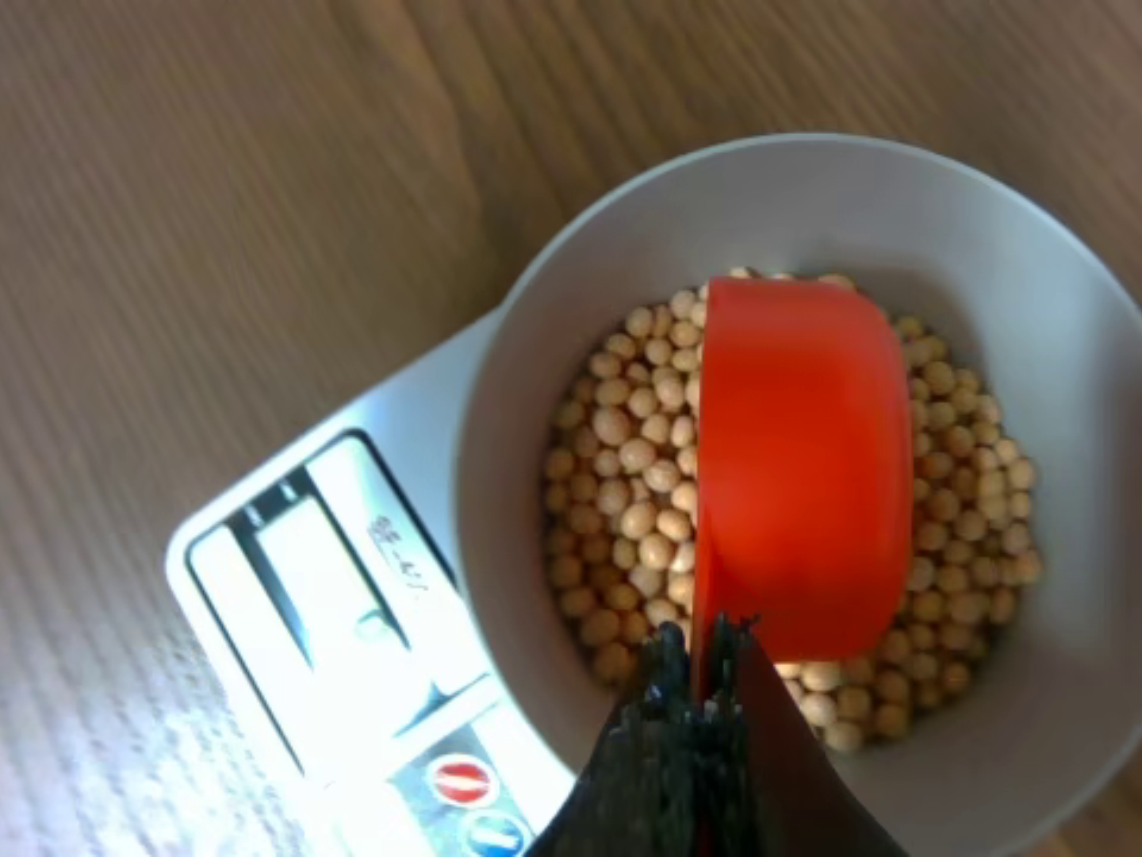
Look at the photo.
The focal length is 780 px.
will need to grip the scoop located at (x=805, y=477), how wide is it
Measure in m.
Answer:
0.030m.
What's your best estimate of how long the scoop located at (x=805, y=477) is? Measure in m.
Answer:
0.056m.
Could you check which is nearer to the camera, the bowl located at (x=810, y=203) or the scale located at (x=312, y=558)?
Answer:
The bowl.
